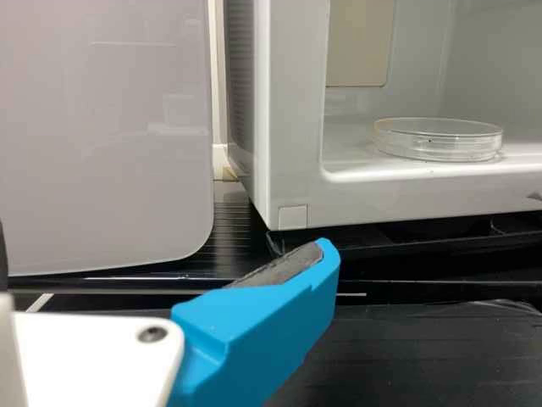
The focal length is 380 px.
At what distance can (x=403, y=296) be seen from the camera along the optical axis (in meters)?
0.243

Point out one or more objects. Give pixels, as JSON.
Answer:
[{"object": "dish", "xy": [436, 140]}]
